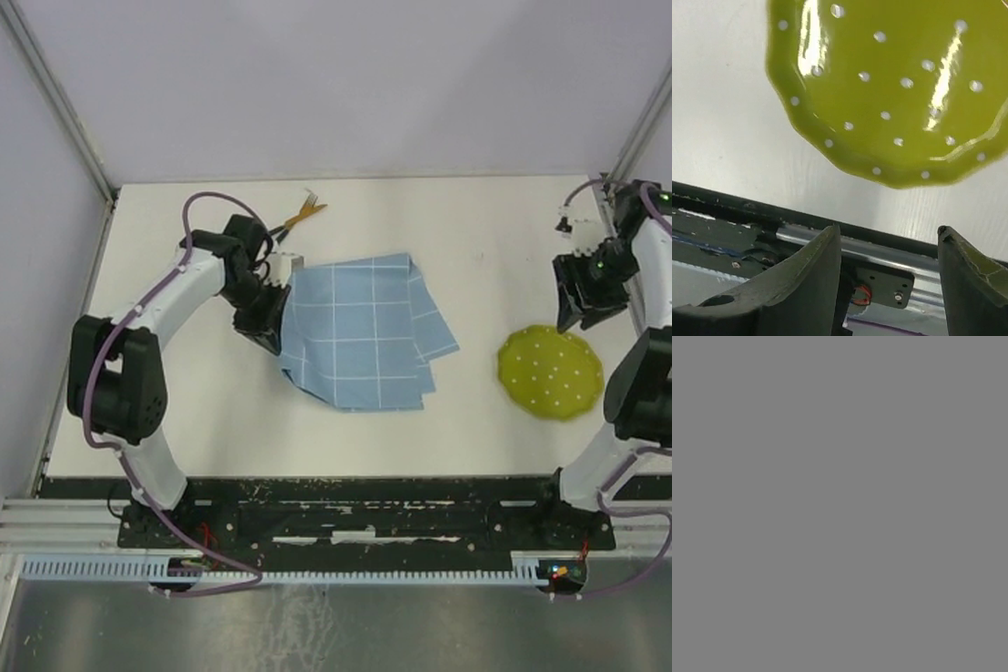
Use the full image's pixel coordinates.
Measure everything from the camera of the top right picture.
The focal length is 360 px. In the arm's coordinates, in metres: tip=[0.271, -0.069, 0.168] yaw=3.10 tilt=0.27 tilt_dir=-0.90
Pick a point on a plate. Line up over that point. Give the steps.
Plate: at (907, 72)
Spot straight below the gripper: (924, 88)
Offset right in the picture ≈ -0.013 m
Offset up in the picture ≈ 0.010 m
Picture right, in the arm's axes = (cos(yaw), sin(yaw)) = (cos(3.10), sin(3.10)) = (-0.999, 0.042)
Picture up, in the arm's axes = (-sin(yaw), cos(yaw)) = (-0.042, -0.999)
Move = offset right × picture right + offset up × picture up = -0.013 × (-0.999, 0.042) + 0.010 × (-0.042, -0.999) = (0.013, -0.011) m
Target = tip + move = (0.271, -0.069) + (0.013, -0.011) = (0.284, -0.080) m
Distance to move = √(0.013² + (-0.011)²) = 0.017 m
Already lined up (within 0.02 m)? 0.017 < 0.02, so yes
